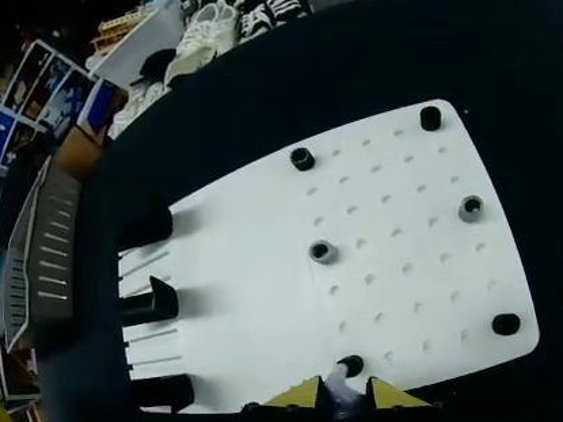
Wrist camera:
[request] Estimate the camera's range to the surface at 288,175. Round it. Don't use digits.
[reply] Eighteen centimetres.
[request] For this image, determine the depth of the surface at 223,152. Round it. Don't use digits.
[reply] Twenty-three centimetres.
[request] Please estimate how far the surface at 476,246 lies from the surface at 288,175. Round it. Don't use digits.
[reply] Twelve centimetres.
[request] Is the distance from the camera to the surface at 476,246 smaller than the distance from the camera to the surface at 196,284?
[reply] Yes.
